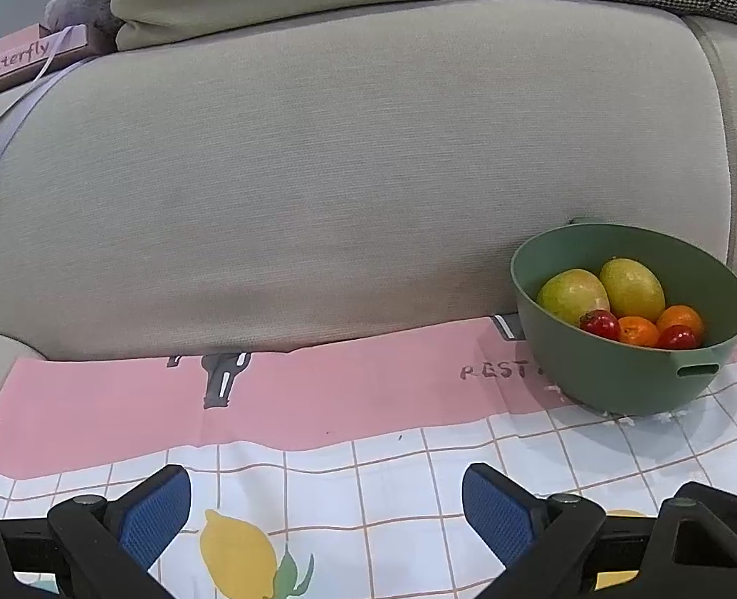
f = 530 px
Next, the distance between the green bowl located at (x=634, y=361) and the beige sofa located at (x=310, y=171).
[A] 28.9 cm
[B] 20.4 cm
[A]
From this vantage point, how far off is the beige sofa located at (x=310, y=171)?
[A] 18.8 cm
[B] 28.5 cm
[C] 43.1 cm
[D] 65.3 cm
[C]
What's the camera's distance to the green bowl located at (x=634, y=361)?
[A] 29.8 cm
[B] 8.9 cm
[C] 54.6 cm
[D] 16.2 cm
[A]
What depth does the camera see pixel (x=352, y=509) at?
[A] 30.5 cm
[B] 65.3 cm
[C] 44.6 cm
[A]
Could you estimate how far pixel (x=149, y=395) is from the camera?
[A] 111.5 cm
[B] 79.5 cm
[C] 56.8 cm
[D] 40.5 cm
[D]
Tell me if pixel (x=278, y=515) is farther away than pixel (x=421, y=211).
[A] Yes
[B] No
[B]
